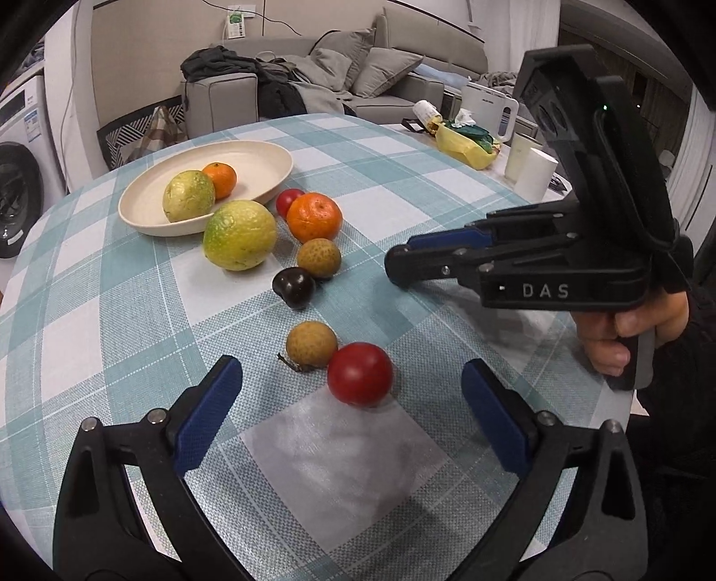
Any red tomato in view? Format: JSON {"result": true}
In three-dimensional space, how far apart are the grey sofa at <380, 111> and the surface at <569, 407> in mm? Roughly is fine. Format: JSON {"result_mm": 1398}
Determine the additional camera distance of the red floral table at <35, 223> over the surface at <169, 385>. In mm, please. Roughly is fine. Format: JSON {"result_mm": null}
